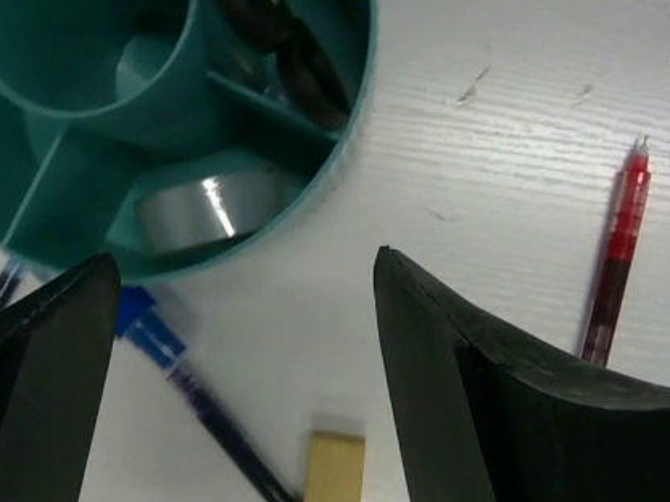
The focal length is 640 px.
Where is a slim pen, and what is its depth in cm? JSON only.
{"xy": [635, 181], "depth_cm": 23.8}
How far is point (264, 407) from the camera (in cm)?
26.1
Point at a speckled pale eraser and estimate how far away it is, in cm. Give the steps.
Position in the image: (337, 454)
Edges: (308, 476), (361, 482)
Span in pixels = √((361 − 308)² + (482 − 476)²) = 53 px
Actual span ≈ 2.0 cm
Depth = focal length × actual span ÷ span in pixels = 640 × 2.0 ÷ 53 = 24.2 cm
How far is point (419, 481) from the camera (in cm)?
11.1
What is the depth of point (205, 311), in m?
0.268
